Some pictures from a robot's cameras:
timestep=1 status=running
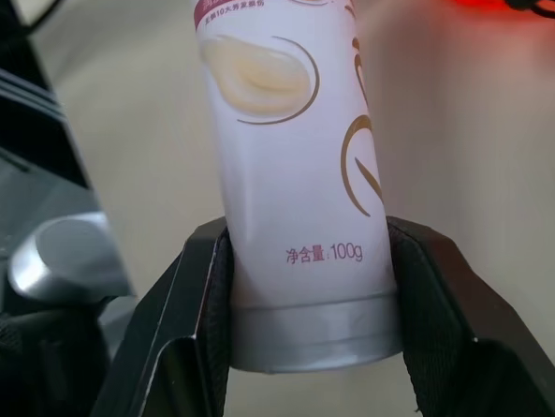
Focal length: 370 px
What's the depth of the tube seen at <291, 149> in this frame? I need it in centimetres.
7.8 cm
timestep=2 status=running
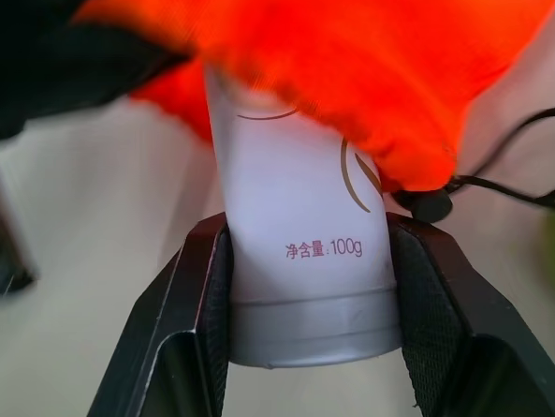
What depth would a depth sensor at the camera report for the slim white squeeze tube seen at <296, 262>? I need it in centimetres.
7.6 cm
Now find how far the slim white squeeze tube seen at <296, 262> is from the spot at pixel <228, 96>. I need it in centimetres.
4.0 cm
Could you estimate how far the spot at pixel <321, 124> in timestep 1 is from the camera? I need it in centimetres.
8.0 cm
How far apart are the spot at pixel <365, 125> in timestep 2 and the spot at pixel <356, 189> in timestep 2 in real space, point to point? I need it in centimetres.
1.4 cm
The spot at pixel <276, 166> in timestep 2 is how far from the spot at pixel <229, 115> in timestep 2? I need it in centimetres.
1.6 cm
